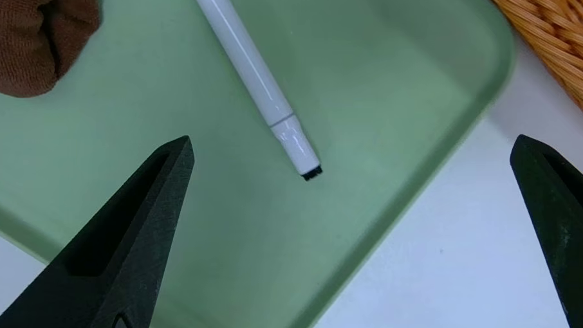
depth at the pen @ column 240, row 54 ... 22.3 cm
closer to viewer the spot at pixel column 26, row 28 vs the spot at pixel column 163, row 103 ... the spot at pixel column 26, row 28
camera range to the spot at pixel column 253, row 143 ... 24.4 cm
